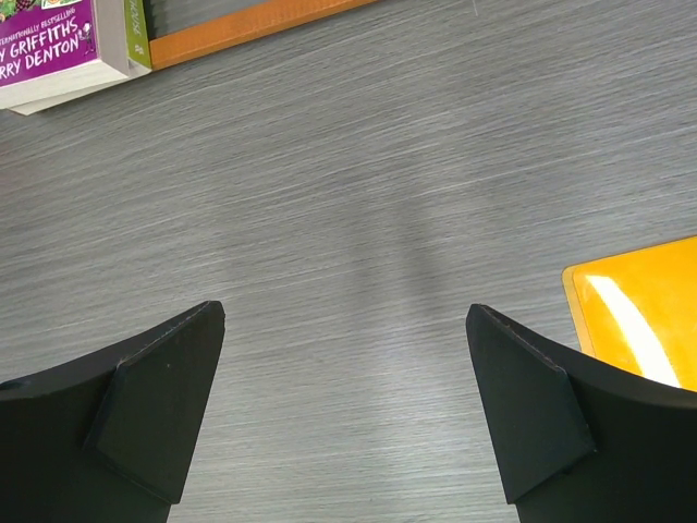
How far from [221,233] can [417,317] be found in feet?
0.541

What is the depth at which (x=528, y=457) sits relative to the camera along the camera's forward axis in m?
0.099

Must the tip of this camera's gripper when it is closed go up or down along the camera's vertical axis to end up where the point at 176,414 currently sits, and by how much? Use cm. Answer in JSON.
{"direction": "down", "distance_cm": 2.2}

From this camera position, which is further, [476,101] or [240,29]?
[240,29]

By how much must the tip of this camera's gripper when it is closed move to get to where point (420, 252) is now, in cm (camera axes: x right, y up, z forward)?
(5.2, 2.4, 14.8)

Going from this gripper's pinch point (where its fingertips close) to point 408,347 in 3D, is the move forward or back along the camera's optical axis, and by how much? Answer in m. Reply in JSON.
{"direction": "forward", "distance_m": 0.149}

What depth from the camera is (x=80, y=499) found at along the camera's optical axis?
0.075 metres

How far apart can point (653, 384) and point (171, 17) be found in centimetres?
39.8

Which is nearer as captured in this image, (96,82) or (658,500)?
(658,500)

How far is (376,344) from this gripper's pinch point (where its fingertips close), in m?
0.162

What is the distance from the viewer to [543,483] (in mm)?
91

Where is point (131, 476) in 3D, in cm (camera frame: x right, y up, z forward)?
(-4.6, -4.5, 8.8)

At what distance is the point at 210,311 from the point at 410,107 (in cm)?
22.4

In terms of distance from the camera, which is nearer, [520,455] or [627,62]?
[520,455]

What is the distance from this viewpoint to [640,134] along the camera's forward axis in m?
0.265

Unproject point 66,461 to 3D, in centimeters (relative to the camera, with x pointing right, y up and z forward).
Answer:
(-4.6, -3.3, 6.9)

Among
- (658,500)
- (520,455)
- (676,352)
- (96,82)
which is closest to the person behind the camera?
(658,500)

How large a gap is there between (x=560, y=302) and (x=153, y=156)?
33.1 cm

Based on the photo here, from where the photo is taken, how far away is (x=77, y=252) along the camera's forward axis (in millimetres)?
371

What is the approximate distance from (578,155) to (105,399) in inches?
11.44

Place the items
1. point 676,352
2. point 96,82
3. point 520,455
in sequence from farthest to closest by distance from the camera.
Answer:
point 96,82
point 676,352
point 520,455

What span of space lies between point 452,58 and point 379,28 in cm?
5.8

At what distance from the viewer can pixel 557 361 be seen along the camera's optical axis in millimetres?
92

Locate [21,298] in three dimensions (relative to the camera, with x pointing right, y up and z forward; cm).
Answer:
(-30.1, -3.4, 38.6)

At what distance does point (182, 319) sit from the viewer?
121 millimetres

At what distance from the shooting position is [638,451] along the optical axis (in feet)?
0.202

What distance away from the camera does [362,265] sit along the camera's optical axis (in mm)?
308
